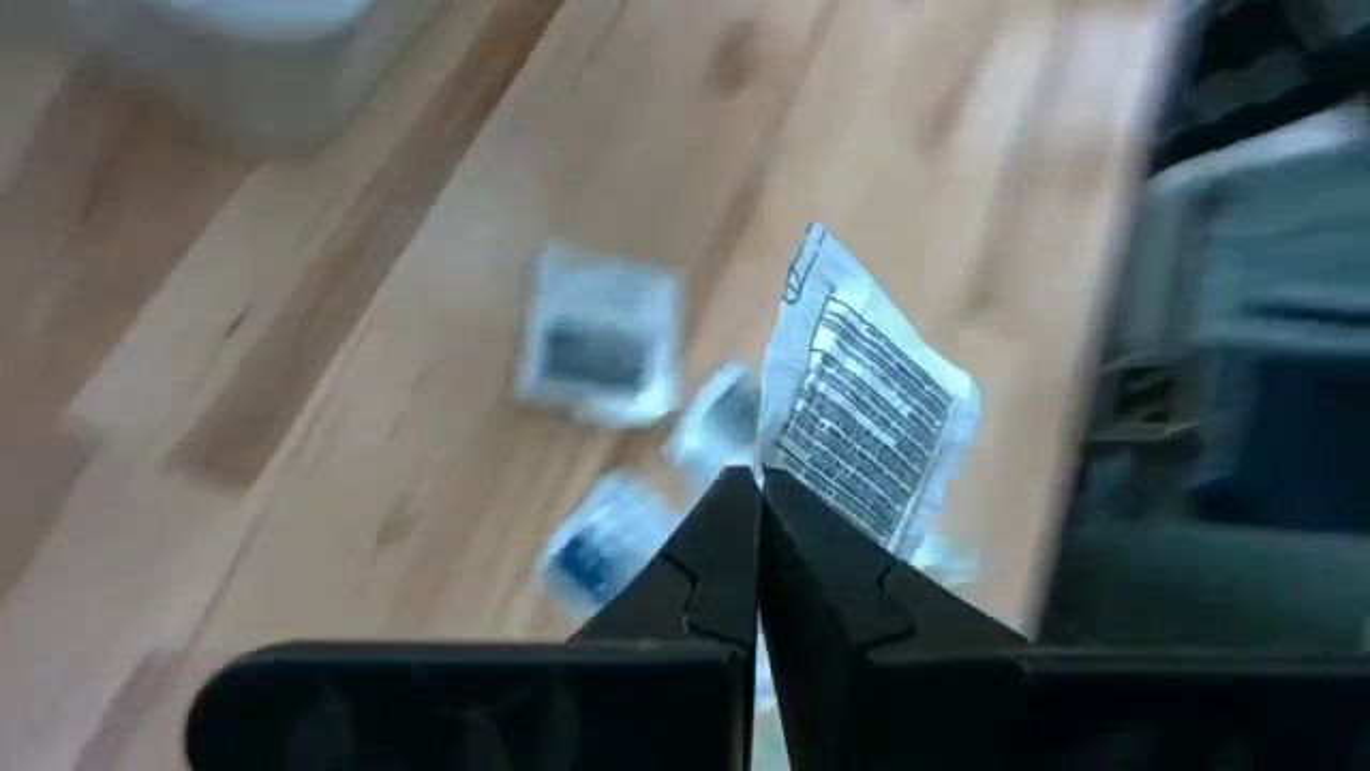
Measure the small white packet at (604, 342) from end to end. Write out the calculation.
Physical size ≈ 5.7 cm
Endpoints: (590, 421), (620, 263)
Size in pixels = √((620 - 590)² + (421 - 263)²) = 161 px
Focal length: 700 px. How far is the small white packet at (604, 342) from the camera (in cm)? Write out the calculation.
Distance from the camera = focal length × physical size / size in pixels = 700 × 5.7 / 161 = 24.8 cm
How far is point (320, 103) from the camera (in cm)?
19.5
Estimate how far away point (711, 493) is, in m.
0.095
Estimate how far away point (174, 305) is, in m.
0.179
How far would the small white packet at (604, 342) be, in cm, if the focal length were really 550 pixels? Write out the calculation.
Distance from the camera = focal length × physical size / size in pixels = 550 × 5.7 / 161 = 19.5 cm
